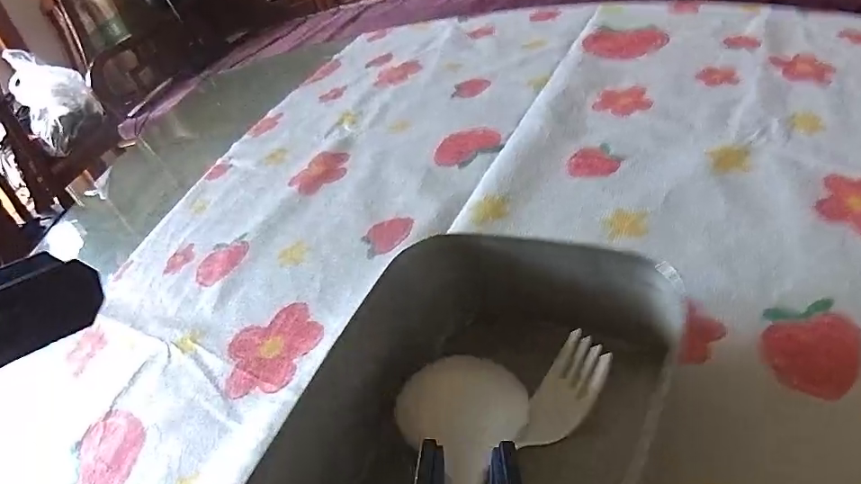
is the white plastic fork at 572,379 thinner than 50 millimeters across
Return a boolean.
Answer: True
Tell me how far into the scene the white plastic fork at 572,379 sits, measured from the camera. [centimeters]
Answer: 22.2
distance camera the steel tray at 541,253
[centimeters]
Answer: 21.8
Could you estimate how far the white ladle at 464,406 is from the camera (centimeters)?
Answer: 22.5
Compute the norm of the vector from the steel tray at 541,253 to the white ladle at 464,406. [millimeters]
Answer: 69
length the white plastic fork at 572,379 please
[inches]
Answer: 1.9
